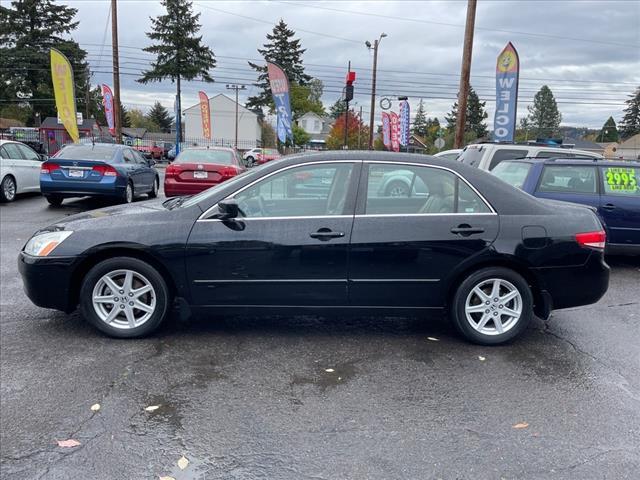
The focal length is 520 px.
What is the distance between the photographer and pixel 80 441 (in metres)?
2.88

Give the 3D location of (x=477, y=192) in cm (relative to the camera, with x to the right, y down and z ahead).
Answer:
(130, -39, 433)

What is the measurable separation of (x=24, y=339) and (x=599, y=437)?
424cm

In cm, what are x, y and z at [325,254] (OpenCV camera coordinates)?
(4, 11, 416)

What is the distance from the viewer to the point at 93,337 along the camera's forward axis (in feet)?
14.3

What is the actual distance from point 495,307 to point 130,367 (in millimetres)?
2896

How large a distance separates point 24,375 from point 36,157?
11525 millimetres

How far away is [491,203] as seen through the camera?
4312 mm

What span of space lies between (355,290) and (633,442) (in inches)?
82.0

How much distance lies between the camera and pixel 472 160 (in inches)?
379

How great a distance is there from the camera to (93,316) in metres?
4.27

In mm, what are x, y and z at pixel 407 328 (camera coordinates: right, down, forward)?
(796, 806, 4773)

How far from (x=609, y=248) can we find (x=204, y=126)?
42.3m

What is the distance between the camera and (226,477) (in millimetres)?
2604

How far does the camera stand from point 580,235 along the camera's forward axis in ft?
14.2

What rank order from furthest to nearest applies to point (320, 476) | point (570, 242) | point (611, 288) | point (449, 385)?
point (611, 288), point (570, 242), point (449, 385), point (320, 476)

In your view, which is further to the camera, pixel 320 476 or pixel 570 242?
pixel 570 242

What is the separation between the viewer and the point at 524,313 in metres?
4.33

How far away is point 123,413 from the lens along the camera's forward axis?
318 cm

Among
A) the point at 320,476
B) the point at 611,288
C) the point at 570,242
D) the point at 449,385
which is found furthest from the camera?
the point at 611,288

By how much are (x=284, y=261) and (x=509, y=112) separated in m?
14.1

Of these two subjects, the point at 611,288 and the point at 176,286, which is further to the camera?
the point at 611,288

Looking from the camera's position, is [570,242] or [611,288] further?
[611,288]
